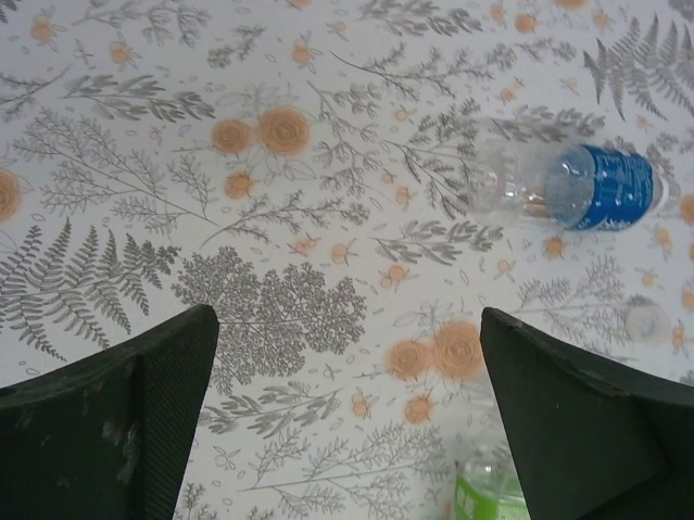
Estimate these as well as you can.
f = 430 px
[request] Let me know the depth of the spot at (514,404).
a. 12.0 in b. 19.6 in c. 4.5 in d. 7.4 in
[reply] c
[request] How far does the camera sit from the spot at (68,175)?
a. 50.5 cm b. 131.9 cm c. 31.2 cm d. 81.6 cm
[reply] c
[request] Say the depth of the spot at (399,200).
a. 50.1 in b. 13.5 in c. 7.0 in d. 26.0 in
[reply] b
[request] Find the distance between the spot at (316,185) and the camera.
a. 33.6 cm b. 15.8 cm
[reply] a
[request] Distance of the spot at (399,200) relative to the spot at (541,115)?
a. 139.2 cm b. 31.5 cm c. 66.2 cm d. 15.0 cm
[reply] d
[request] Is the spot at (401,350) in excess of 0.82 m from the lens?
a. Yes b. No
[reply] b
